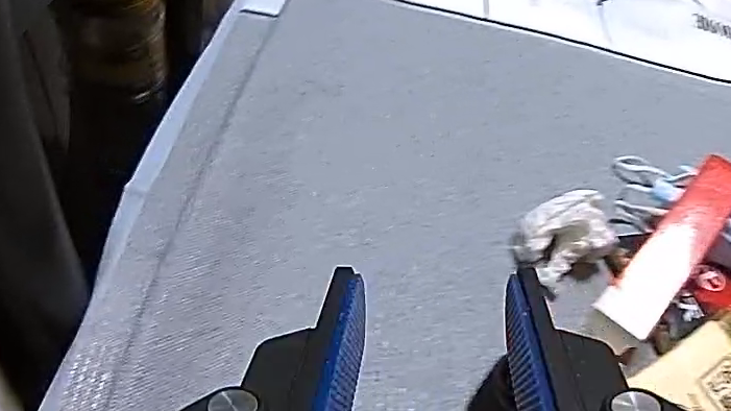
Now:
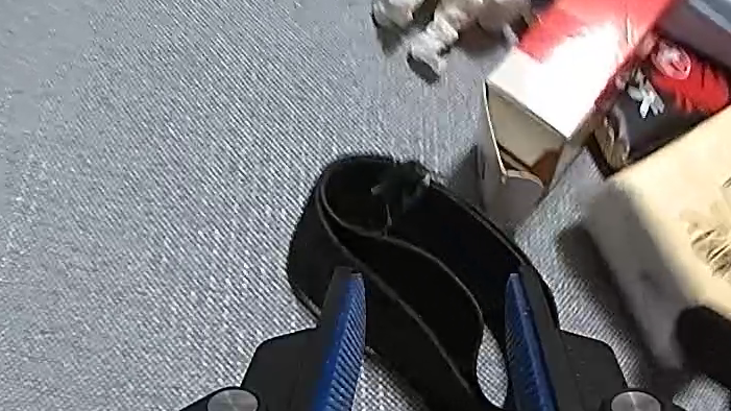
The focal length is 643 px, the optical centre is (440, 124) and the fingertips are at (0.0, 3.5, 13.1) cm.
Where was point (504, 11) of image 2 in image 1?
[600, 252]
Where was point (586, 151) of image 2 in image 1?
[651, 347]
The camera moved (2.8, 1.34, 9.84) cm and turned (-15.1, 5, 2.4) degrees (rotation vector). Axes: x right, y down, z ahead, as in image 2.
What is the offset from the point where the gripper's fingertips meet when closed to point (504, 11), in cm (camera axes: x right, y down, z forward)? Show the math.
Match in image 1: (600, 252)
Lens distortion: too large to triangulate
Depth by eye ≈ 19.3 cm
Right of the camera = (x - centre x) · depth / focal length = (504 - 440) · 19.3 / 643 = 1.9 cm
Down from the camera = (y - centre y) · depth / focal length = (11 - 124) · 19.3 / 643 = -3.4 cm
From the fingertips = (right, down, depth) - fingertips = (1.9, -3.4, 19.3) - (0.0, 3.5, 13.1) = (1.9, -6.9, 6.2) cm
If I closed now, would that point be between the fingertips? no
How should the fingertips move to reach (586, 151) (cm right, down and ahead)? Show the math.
Match in image 1: (651, 347)
Lens distortion: too large to triangulate
Depth by eye ≈ 18.9 cm
Right of the camera = (x - centre x) · depth / focal length = (586 - 440) · 18.9 / 643 = 4.3 cm
Down from the camera = (y - centre y) · depth / focal length = (151 - 124) · 18.9 / 643 = 0.8 cm
From the fingertips = (right, down, depth) - fingertips = (4.3, 0.8, 18.9) - (0.0, 3.5, 13.1) = (4.3, -2.7, 5.8) cm
If I closed now, would that point be between the fingertips? no
